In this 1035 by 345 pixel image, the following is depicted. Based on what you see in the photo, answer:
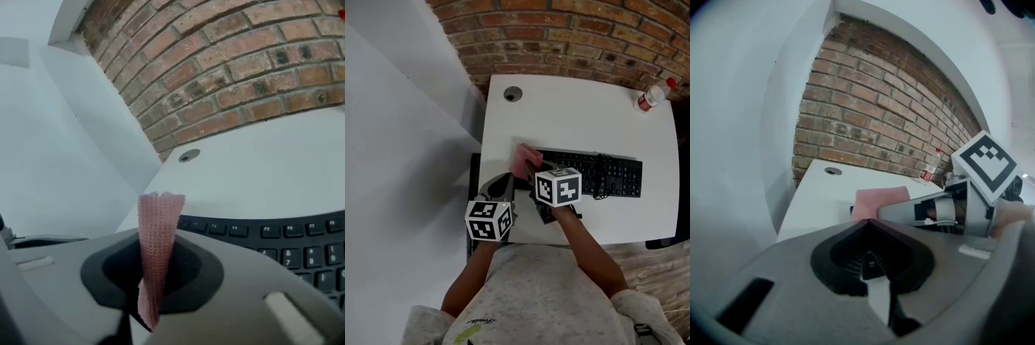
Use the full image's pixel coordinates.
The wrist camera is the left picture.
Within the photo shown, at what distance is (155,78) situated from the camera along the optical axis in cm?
29.9

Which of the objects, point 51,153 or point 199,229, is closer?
point 199,229

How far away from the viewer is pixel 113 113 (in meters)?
0.364

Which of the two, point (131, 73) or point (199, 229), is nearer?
point (199, 229)

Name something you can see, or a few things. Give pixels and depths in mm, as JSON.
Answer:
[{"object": "cloth", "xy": [158, 233], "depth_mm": 69}]

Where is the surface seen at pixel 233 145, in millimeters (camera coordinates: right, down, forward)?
(146, -63, 261)

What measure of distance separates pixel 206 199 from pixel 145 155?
13.77 inches

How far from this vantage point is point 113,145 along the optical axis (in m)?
0.358

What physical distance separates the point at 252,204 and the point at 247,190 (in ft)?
0.082

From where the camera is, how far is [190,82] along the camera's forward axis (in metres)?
0.281

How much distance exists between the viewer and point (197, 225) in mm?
116

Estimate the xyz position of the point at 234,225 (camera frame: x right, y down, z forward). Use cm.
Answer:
(6.0, 4.9, 9.8)

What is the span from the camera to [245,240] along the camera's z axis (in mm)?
84

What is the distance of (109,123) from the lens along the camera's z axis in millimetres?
351

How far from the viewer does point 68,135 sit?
10.46 inches

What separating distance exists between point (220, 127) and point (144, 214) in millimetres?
354

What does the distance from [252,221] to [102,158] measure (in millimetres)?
393

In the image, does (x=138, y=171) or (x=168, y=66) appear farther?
(x=138, y=171)
